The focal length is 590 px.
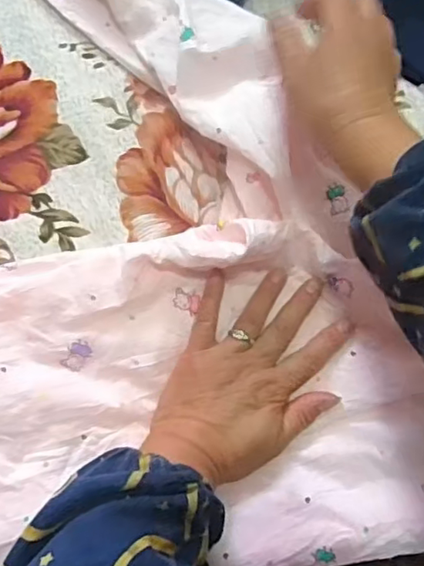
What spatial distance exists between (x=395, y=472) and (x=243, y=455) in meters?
0.107

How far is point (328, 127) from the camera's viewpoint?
0.354m

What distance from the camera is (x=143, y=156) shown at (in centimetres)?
46.6

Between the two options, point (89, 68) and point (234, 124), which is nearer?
point (234, 124)

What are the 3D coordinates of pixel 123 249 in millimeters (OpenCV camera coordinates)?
(-64, -26, 426)

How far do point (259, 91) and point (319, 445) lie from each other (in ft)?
0.845

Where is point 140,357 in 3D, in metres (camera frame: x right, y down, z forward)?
(-0.052, 0.052, 0.428)

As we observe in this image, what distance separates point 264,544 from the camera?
399 millimetres

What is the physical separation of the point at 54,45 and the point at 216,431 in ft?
1.108

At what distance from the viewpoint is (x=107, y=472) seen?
356 mm

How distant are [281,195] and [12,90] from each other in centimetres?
23.6

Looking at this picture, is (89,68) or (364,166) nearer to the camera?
(364,166)

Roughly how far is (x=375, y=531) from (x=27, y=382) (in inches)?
10.06

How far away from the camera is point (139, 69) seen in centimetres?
48.0

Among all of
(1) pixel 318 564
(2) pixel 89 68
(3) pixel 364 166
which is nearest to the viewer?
(3) pixel 364 166

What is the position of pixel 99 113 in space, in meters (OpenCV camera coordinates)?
(-0.092, -0.139, 0.471)

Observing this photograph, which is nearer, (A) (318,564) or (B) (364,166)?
(B) (364,166)

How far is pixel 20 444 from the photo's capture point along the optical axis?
409mm

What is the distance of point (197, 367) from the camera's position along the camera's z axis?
1.398ft

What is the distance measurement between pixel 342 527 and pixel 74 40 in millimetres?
428

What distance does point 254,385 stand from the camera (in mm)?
420

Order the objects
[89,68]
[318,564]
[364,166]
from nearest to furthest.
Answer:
[364,166]
[318,564]
[89,68]

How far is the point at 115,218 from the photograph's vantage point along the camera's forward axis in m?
0.455
